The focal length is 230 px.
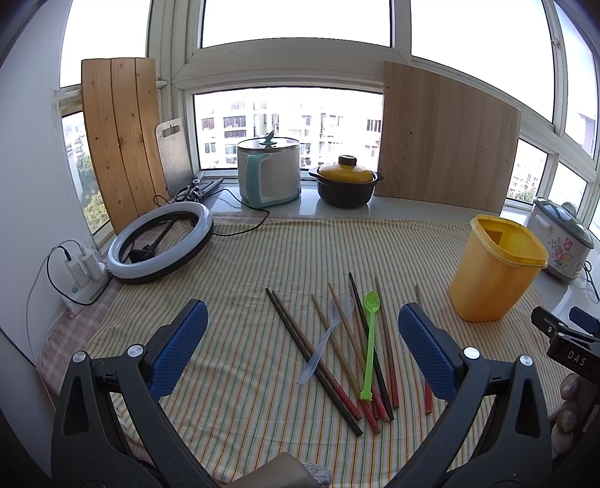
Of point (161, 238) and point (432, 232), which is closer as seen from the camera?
point (161, 238)

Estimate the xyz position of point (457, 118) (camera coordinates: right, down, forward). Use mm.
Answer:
(471, -358, 510)

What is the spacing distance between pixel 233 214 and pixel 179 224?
0.440 feet

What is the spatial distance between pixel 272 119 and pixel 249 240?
440mm

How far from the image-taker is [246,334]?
27.8 cm

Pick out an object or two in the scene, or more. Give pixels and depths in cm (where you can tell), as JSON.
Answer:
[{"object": "yellow-lidded black pot", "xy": [344, 186], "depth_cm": 54.0}, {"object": "ring light", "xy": [161, 243]}, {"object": "green spoon", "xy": [369, 337], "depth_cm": 26.3}, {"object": "clear plastic spoon", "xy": [326, 334]}, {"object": "white-teal cooker", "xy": [269, 170], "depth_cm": 51.8}, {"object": "striped cloth", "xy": [243, 262], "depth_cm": 39.7}]

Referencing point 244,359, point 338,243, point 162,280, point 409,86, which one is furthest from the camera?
point 409,86

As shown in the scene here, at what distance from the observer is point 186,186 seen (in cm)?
66.1

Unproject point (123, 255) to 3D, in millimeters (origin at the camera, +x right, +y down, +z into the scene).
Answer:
(-384, 39, 391)

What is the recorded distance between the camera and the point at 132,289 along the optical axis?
1.028 ft

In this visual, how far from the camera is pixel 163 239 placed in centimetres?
42.3

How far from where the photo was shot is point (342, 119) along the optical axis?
2.141 feet

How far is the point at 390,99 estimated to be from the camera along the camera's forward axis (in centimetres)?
52.0

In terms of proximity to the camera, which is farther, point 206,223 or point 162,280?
point 206,223

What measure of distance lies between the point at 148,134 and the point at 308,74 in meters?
0.468

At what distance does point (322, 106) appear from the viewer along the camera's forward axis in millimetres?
635

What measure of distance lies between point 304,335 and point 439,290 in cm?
24.6

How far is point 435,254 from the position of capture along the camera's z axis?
16.78 inches
